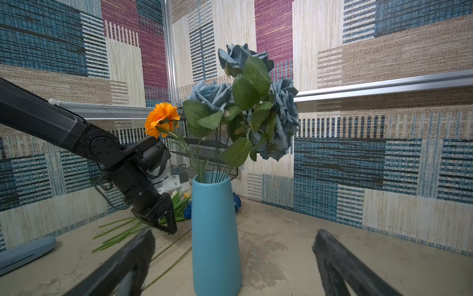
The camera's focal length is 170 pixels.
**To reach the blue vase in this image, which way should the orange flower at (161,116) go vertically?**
Down

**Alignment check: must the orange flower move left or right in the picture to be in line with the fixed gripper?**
Right

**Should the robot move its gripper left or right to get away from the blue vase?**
Right

